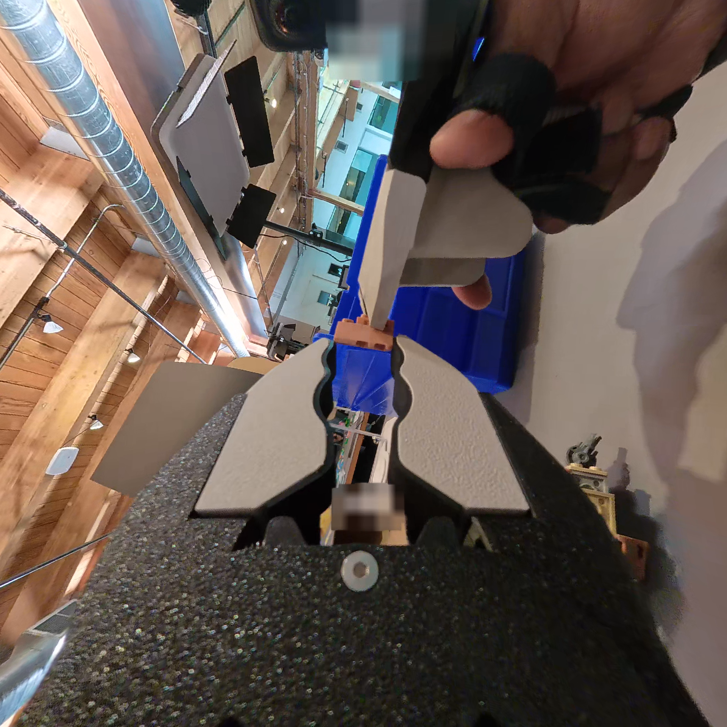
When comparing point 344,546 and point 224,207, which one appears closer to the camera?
point 344,546

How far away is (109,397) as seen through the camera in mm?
3823

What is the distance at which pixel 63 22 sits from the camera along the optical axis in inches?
63.81

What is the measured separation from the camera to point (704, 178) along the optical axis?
167 mm

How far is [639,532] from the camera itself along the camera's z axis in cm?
14.3

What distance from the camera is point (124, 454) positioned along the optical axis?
638 millimetres

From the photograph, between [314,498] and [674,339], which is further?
[674,339]

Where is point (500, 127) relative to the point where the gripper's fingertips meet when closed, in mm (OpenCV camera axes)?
(44, -66, -47)

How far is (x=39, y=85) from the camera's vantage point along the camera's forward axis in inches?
58.89

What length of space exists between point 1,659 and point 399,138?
5.87 m

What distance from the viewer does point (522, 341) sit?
280mm

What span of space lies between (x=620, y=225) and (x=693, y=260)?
69 millimetres

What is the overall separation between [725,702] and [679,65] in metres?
0.22

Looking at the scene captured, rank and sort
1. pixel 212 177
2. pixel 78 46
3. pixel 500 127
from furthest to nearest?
1. pixel 78 46
2. pixel 212 177
3. pixel 500 127

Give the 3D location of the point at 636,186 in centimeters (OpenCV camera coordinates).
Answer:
(11.6, -7.5, 12.9)

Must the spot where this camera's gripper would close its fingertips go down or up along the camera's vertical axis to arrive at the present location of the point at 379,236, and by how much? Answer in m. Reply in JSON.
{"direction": "up", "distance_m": 0.037}

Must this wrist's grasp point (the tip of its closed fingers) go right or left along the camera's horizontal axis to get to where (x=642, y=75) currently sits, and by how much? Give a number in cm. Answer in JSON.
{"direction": "right", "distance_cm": 10.3}

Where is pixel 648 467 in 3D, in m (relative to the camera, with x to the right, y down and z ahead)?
(0.138, 0.050, 0.148)

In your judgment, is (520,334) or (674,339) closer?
(674,339)

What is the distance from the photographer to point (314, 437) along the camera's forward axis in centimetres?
7.9

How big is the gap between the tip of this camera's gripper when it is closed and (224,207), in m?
0.76

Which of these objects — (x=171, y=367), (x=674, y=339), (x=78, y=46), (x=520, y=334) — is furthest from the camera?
(x=78, y=46)

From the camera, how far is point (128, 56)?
1.91 metres

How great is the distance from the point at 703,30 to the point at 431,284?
119mm

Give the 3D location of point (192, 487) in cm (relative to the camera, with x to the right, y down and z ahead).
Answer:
(-3.8, 2.7, 6.7)

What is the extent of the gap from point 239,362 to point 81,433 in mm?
4068

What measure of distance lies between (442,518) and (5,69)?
3446 millimetres
